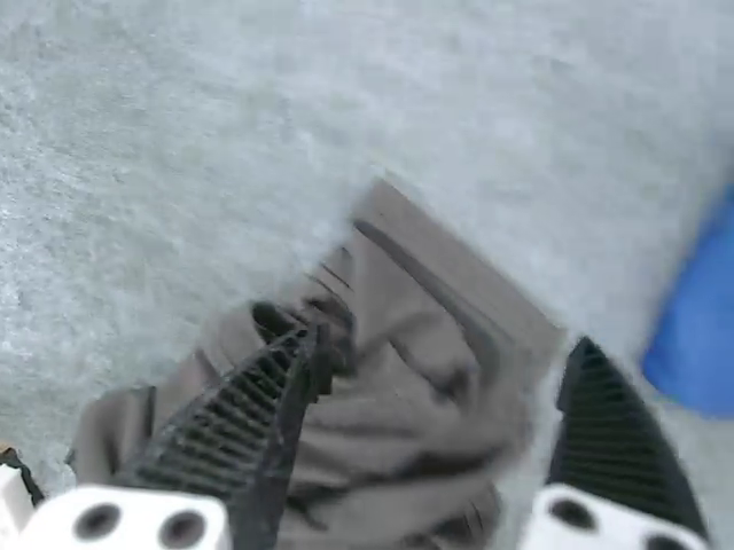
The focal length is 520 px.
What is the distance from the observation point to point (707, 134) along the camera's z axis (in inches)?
7.85

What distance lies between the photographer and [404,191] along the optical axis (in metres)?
0.212

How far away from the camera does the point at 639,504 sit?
7.8 cm

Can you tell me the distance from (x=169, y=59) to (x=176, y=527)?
0.176 m

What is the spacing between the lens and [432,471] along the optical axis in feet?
0.763

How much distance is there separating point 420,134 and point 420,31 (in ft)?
0.120

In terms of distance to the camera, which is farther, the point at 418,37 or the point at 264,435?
the point at 418,37

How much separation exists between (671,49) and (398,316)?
0.477ft

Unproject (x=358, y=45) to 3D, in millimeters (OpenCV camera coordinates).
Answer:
(-1, -83, 193)

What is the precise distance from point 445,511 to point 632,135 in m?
0.174

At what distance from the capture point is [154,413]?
233 mm

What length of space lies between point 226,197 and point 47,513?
15.7cm

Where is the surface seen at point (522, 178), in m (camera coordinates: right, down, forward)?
(0.065, -0.036, 0.208)

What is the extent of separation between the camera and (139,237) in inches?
8.77

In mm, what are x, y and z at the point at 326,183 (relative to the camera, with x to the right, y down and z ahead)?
(-14, -35, 212)

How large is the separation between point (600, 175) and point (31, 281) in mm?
245

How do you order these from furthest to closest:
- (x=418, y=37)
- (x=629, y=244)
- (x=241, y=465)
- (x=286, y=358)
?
(x=629, y=244), (x=418, y=37), (x=286, y=358), (x=241, y=465)

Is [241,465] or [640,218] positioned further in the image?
[640,218]

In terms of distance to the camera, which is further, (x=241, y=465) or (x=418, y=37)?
(x=418, y=37)

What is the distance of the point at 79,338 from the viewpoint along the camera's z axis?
24.1 centimetres

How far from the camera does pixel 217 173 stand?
0.212m

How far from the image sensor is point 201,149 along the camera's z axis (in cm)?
20.9

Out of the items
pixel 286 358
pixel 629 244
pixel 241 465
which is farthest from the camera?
pixel 629 244
